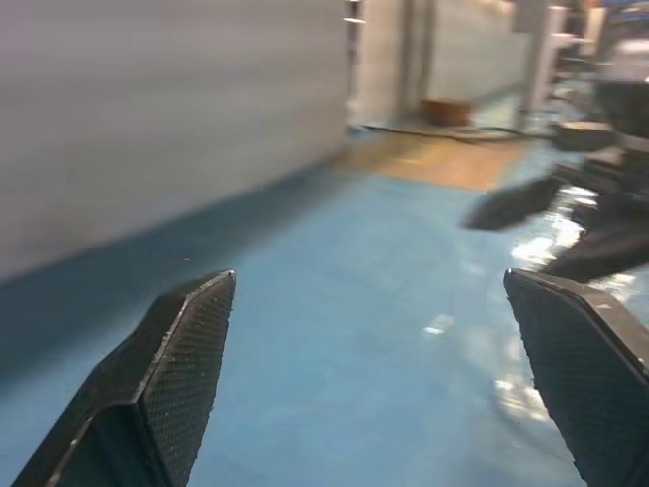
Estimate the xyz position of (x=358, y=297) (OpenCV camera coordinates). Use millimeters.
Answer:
(34, 52, 413)

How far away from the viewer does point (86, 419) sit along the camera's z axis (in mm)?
57

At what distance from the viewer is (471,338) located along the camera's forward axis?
346 mm

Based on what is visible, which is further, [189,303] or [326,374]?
[326,374]

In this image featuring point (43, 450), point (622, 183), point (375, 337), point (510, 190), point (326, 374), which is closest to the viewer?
point (43, 450)

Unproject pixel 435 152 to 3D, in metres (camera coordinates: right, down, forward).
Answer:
(0.241, -0.210, 0.876)

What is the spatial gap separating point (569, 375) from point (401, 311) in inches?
12.32

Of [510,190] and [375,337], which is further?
[375,337]

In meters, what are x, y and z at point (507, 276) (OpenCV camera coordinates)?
(0.048, 0.008, 0.104)

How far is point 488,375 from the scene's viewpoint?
1.006 ft

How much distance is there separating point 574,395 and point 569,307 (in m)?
0.017

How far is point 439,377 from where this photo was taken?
0.309m

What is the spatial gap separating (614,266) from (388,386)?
0.570 feet

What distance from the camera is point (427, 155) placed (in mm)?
856

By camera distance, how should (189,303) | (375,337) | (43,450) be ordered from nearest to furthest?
1. (43,450)
2. (189,303)
3. (375,337)

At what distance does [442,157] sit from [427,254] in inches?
16.91

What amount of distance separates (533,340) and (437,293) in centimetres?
32.6

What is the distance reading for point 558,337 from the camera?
0.081m

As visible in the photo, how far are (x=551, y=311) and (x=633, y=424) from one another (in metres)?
0.026

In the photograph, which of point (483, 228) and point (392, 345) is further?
point (392, 345)

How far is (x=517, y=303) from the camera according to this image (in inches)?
3.89

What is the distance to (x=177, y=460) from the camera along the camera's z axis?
0.228ft

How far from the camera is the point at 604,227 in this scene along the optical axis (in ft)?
0.701
